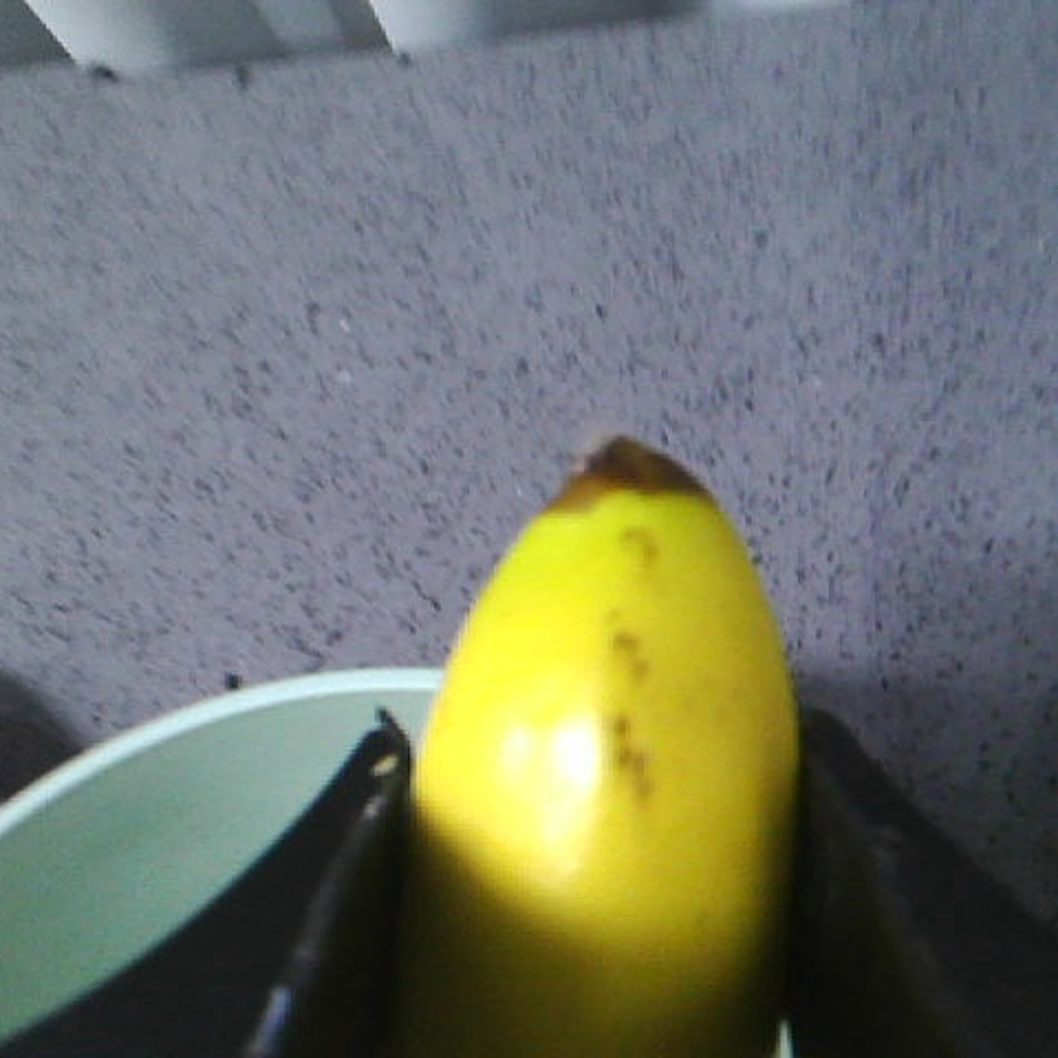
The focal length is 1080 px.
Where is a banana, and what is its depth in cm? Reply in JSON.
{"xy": [602, 794], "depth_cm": 8.8}
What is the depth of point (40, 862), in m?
0.168
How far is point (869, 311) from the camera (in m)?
0.280
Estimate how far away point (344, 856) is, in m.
0.086
